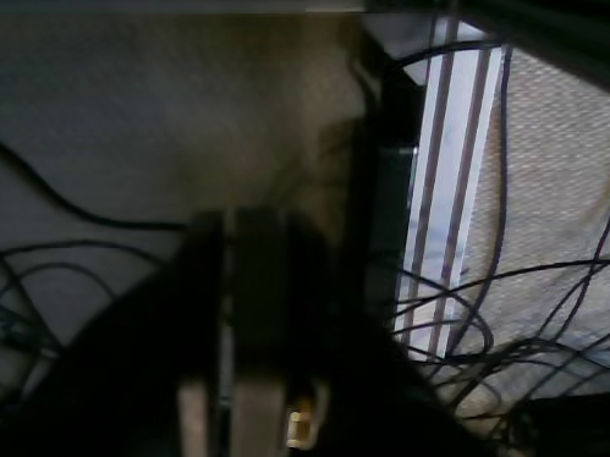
### Depth of point (514, 204) from the viewer? (in cm)
roughly 69.9 cm

### distance camera point (27, 5)
(in cm)
roughly 53.6 cm

### Tell me the distance from the viewpoint to point (275, 126). (in cm)
roughly 62.8 cm

### Give me the depth of point (185, 166). (in cm)
roughly 63.7 cm

### What's the distance to point (531, 80) from the camera position? (in cm)
roughly 64.8 cm

### Say how far point (185, 166) is from point (275, 126). (in cm)
roughly 9.4 cm

### What's the camera's distance to point (405, 44)? (in cm)
roughly 57.7 cm

### How far is point (405, 44) to point (514, 204)? (in cm)
roughly 21.8 cm

